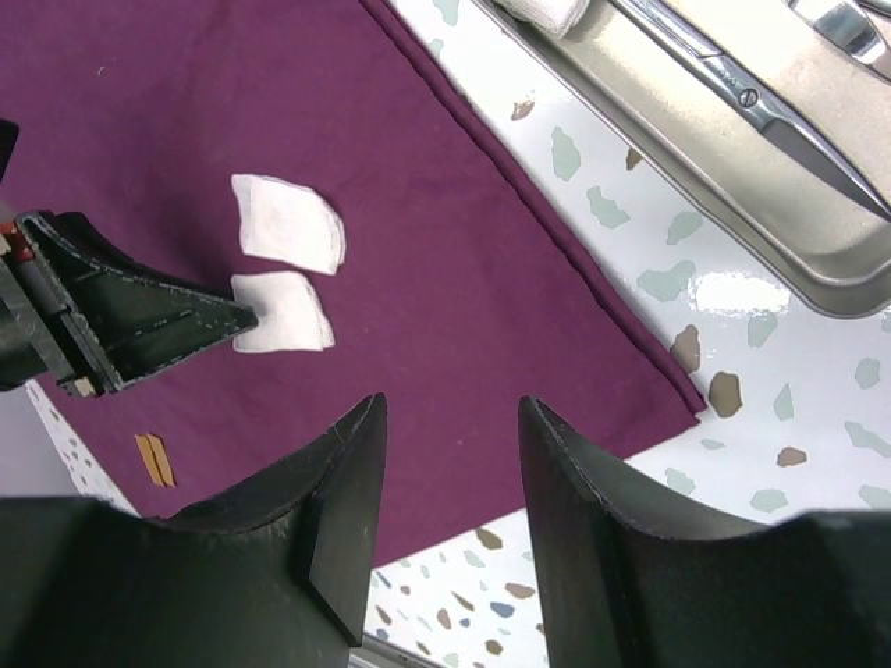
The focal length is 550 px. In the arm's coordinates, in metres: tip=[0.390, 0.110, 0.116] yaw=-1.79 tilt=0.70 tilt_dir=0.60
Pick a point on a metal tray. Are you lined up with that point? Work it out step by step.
Metal tray: at (827, 247)
Where the gripper would land, going straight down: (580, 303)
Gap right in the picture ≈ 0.080 m
Gap up in the picture ≈ 0.034 m
Picture right, in the arm's axes = (cos(yaw), sin(yaw)) = (cos(-1.79), sin(-1.79)) = (-0.217, -0.976)
Picture up, in the arm's axes = (-sin(yaw), cos(yaw)) = (0.976, -0.217)
Move = gap right * picture right + gap up * picture up = 0.080 * (-0.217, -0.976) + 0.034 * (0.976, -0.217) = (0.016, -0.085) m
New position = tip + move = (0.390, 0.110) + (0.016, -0.085) = (0.406, 0.025) m
Length of the move = sqrt(0.016^2 + (-0.085)^2) = 0.086 m
Lined up (within 0.02 m)? 0.086 >= 0.02, so no
